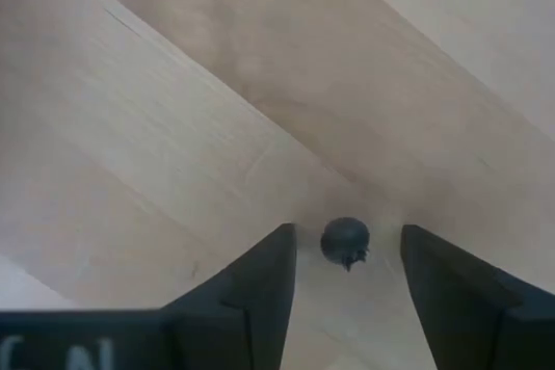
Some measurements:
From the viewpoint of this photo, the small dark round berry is 10.0 cm away.
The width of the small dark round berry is 1.5 cm.
